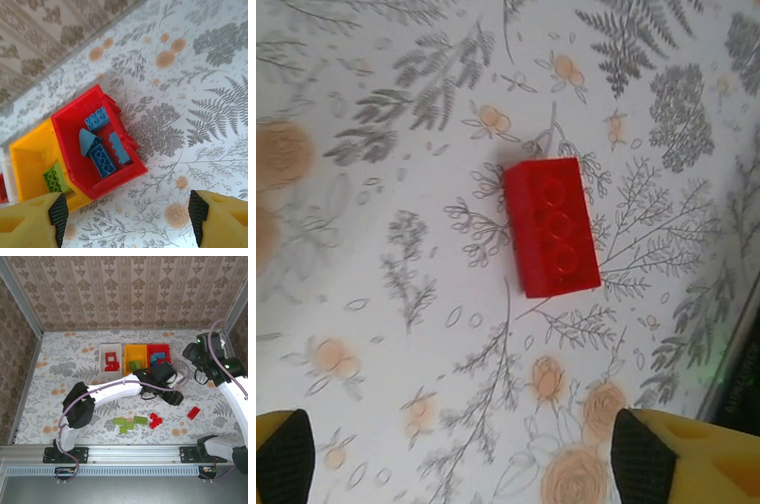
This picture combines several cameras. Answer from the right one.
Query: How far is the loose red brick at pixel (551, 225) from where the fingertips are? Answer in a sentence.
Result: The separation between the fingertips and the loose red brick at pixel (551, 225) measures 5.8 inches.
